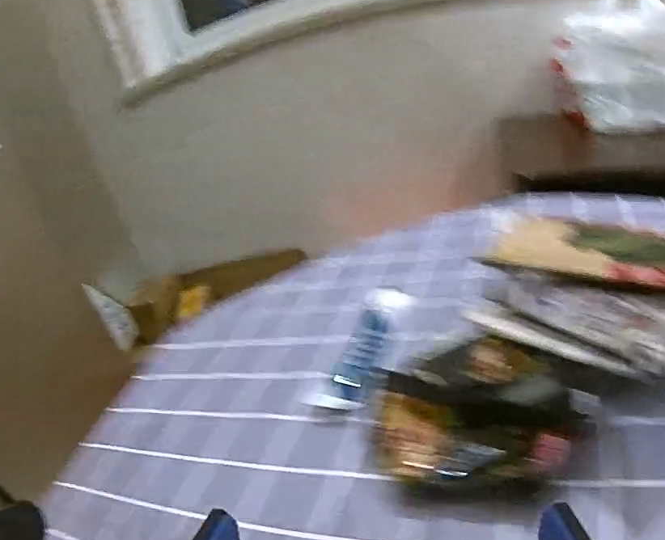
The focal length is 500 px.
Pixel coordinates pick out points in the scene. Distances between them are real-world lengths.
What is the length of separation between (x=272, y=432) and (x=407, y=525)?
0.097 metres

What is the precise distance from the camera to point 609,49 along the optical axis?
2.321ft

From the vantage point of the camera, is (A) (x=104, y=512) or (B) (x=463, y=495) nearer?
(B) (x=463, y=495)

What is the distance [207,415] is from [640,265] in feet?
0.796

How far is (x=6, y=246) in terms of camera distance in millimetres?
791

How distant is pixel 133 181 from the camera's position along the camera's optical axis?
1287 millimetres

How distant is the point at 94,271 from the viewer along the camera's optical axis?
146.6 cm

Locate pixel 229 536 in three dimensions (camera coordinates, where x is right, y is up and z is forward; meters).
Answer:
(-0.024, -0.058, 0.098)

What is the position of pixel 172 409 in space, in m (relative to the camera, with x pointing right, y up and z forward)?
(-0.102, -0.083, 0.294)

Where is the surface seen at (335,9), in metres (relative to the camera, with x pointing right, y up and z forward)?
(-0.008, 0.569, 0.973)

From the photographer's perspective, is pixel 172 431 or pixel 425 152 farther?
pixel 425 152

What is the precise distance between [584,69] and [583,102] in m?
0.061

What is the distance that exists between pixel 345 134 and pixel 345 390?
94.8 cm

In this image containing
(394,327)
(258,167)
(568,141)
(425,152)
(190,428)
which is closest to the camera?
(190,428)

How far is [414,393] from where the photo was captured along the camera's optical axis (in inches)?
7.77

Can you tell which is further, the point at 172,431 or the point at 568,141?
the point at 568,141

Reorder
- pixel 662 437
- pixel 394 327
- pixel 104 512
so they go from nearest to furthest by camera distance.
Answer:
pixel 662 437, pixel 104 512, pixel 394 327

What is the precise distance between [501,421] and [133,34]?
125.0 cm

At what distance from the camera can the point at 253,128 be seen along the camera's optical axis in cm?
115.3

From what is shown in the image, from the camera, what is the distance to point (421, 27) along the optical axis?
0.963m

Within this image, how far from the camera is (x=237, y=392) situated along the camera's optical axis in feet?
0.947

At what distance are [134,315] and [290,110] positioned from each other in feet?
2.124

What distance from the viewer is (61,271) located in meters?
0.931
